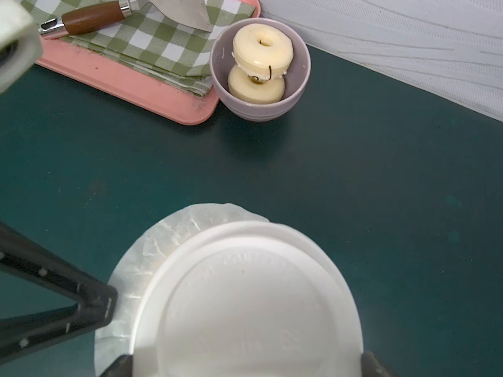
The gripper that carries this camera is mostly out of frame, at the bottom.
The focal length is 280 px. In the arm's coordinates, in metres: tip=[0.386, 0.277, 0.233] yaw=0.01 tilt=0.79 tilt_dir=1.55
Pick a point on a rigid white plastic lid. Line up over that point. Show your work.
Rigid white plastic lid: pixel (244, 314)
Where the gripper would land: (237, 374)
Gap right in the image ≈ 0.002 m
Gap up in the image ≈ 0.018 m
Image right, in the arm's axes = (cos(yaw), sin(yaw)) = (cos(0.01), sin(0.01)) = (1.000, 0.010)
Image up, in the arm's axes = (-sin(yaw), cos(yaw)) = (-0.010, 1.000)
Move = gap right × image right + gap up × image up = 0.002 × (1.000, 0.010) + 0.018 × (-0.010, 1.000) = (0.002, 0.018) m
Target = tip + move = (0.386, 0.277) + (0.002, 0.018) = (0.388, 0.295) m
Distance to move = √(0.002² + 0.018²) = 0.018 m
Lined up before the move (within 0.02 m)? 0.018 < 0.02, so yes
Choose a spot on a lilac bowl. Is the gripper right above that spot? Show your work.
Lilac bowl: pixel (266, 110)
Where the gripper would land: (237, 374)
Gap right in the image ≈ 0.036 m
Gap up in the image ≈ 0.229 m
Image right, in the arm's axes = (cos(yaw), sin(yaw)) = (cos(0.01), sin(0.01)) = (1.000, 0.010)
Image up, in the arm's axes = (-sin(yaw), cos(yaw)) = (-0.010, 1.000)
Move = gap right × image right + gap up × image up = 0.036 × (1.000, 0.010) + 0.229 × (-0.010, 1.000) = (0.034, 0.229) m
Target = tip + move = (0.386, 0.277) + (0.034, 0.229) = (0.420, 0.506) m
Distance to move = √(0.034² + 0.229²) = 0.232 m
Lined up (within 0.02 m)? 0.232 ≥ 0.02, so no
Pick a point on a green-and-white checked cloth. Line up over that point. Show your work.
Green-and-white checked cloth: pixel (146, 39)
Where the gripper would land: (237, 374)
Gap right in the image ≈ -0.129 m
Gap up in the image ≈ 0.371 m
Image right, in the arm's axes = (cos(yaw), sin(yaw)) = (cos(0.01), sin(0.01)) = (1.000, 0.010)
Image up, in the arm's axes = (-sin(yaw), cos(yaw)) = (-0.010, 1.000)
Move = gap right × image right + gap up × image up = -0.129 × (1.000, 0.010) + 0.371 × (-0.010, 1.000) = (-0.133, 0.370) m
Target = tip + move = (0.386, 0.277) + (-0.133, 0.370) = (0.253, 0.647) m
Distance to move = √((-0.133)² + 0.370²) = 0.393 m
Lined up before the move (within 0.02 m)? 0.393 ≥ 0.02, so no
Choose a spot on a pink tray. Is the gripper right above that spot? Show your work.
Pink tray: pixel (137, 95)
Where the gripper would land: (237, 374)
Gap right in the image ≈ -0.133 m
Gap up in the image ≈ 0.282 m
Image right, in the arm's axes = (cos(yaw), sin(yaw)) = (cos(0.01), sin(0.01)) = (1.000, 0.010)
Image up, in the arm's axes = (-sin(yaw), cos(yaw)) = (-0.010, 1.000)
Move = gap right × image right + gap up × image up = -0.133 × (1.000, 0.010) + 0.282 × (-0.010, 1.000) = (-0.136, 0.281) m
Target = tip + move = (0.386, 0.277) + (-0.136, 0.281) = (0.250, 0.558) m
Distance to move = √((-0.136)² + 0.281²) = 0.312 m
Lined up (within 0.02 m)? 0.312 ≥ 0.02, so no
